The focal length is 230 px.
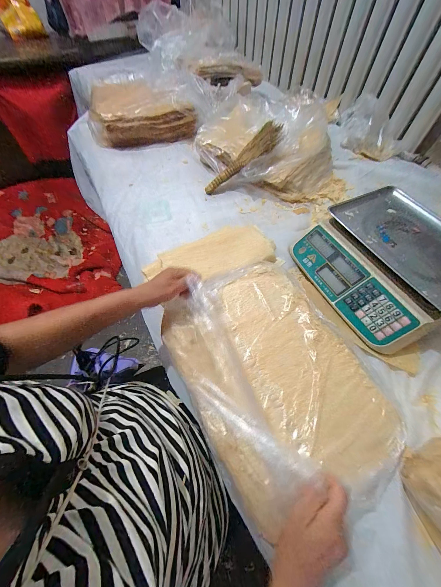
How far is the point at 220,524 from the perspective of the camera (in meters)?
0.395

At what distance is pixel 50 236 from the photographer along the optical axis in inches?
56.58

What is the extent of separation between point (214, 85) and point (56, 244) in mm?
1244

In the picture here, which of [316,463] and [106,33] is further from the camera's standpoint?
[106,33]

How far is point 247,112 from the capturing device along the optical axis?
2.598ft

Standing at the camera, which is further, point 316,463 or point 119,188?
point 119,188

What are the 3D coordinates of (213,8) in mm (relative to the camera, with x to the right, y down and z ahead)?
(-39, -1625, 1288)

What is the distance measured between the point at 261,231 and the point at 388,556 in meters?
0.640

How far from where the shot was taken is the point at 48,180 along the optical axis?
5.237ft

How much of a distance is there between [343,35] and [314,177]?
751 mm

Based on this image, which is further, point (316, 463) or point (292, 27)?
point (292, 27)

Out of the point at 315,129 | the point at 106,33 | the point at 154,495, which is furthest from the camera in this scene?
the point at 106,33

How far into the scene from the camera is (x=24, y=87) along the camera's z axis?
1.371 meters

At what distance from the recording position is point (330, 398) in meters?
0.398

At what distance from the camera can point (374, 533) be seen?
1.082 ft

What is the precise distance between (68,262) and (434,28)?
5.852 ft

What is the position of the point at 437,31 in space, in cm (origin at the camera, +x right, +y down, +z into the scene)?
(69.6, -84.0, 72.5)

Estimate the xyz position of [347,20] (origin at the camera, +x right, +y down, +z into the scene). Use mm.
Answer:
(517, -1112, 920)

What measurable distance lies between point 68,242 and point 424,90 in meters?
1.838

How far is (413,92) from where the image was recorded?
0.822 m

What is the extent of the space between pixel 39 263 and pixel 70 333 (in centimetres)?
128.1

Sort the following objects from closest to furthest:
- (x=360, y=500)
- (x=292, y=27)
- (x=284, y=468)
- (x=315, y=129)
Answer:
1. (x=284, y=468)
2. (x=360, y=500)
3. (x=315, y=129)
4. (x=292, y=27)

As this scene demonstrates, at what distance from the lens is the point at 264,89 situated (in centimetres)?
128.3
